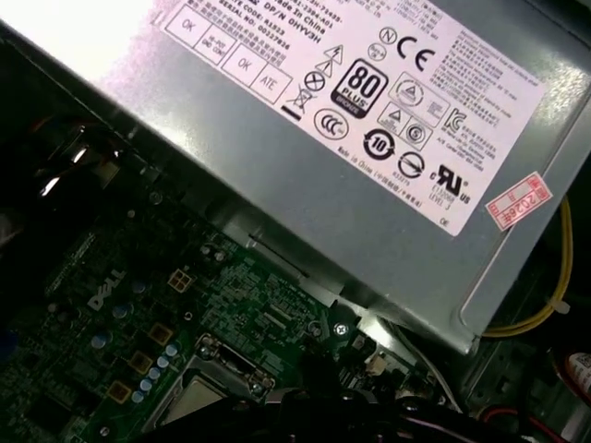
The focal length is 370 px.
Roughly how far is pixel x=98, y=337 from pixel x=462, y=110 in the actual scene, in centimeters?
20.9 cm
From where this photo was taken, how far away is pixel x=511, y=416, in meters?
0.191 m
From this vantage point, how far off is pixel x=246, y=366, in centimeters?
20.6 cm
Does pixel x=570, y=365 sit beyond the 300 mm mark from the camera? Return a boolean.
False
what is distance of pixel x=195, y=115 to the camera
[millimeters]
76 mm
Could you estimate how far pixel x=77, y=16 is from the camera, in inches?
3.0 in
